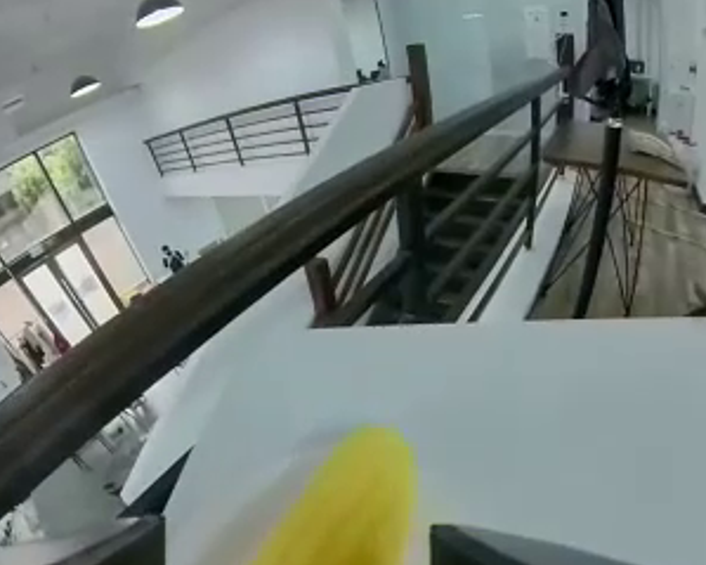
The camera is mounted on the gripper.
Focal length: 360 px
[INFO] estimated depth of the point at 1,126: 3.80 metres
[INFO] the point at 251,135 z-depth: 4.89 metres
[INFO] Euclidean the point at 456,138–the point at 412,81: 3.10 metres
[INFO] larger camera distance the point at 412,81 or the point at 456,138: the point at 412,81
